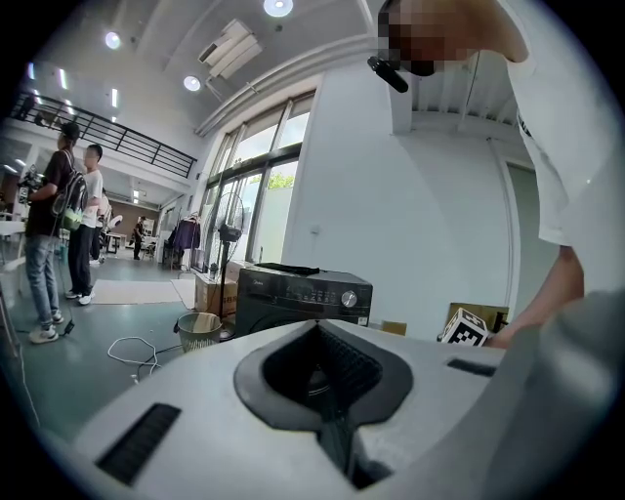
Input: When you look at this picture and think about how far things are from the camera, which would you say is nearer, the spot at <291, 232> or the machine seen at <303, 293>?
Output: Closer: the machine seen at <303, 293>
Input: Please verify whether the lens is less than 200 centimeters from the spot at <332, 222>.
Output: Yes.
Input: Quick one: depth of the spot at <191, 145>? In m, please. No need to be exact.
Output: It's roughly 3.77 meters from the lens.
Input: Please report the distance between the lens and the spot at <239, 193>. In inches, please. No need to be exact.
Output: The camera is 113 inches from the spot at <239, 193>.
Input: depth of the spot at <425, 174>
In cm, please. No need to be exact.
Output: Around 112 centimeters.
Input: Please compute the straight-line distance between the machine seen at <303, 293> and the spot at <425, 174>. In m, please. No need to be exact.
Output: Close to 1.51 meters.
